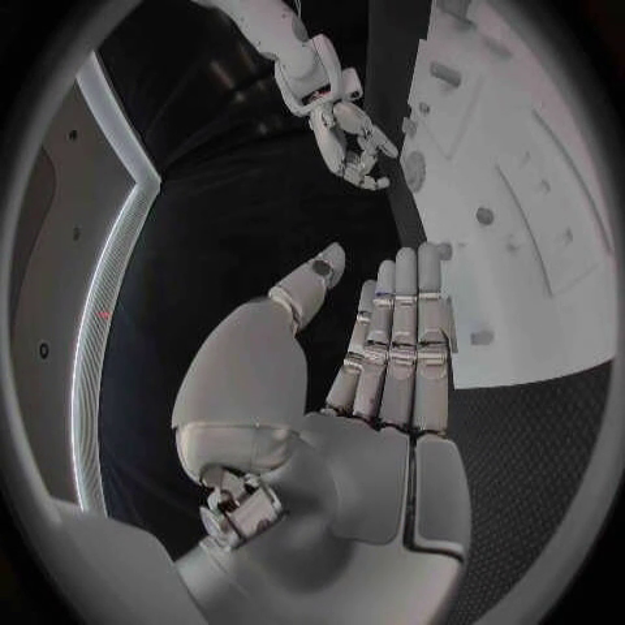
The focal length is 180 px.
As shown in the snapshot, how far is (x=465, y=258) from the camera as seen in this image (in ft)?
0.569

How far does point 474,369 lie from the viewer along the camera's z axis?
0.167m

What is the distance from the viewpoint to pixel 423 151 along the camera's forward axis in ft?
0.758

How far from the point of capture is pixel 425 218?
0.916 ft

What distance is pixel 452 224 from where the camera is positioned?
0.183 meters

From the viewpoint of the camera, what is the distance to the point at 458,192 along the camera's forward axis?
171 millimetres

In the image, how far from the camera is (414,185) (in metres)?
0.297

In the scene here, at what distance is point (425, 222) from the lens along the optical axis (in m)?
0.282
